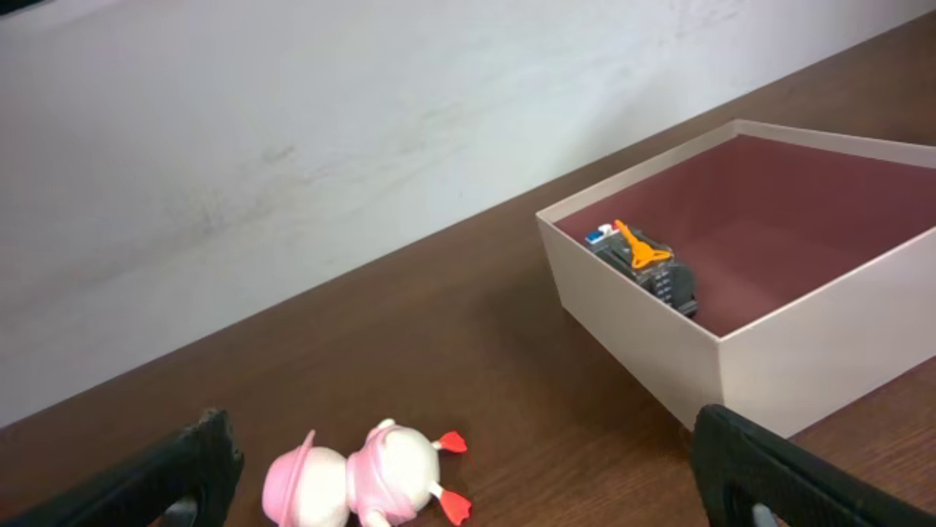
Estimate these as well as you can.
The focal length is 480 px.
Euclidean distance, fingertips → the pink duck toy?
Approximately 8.0 inches

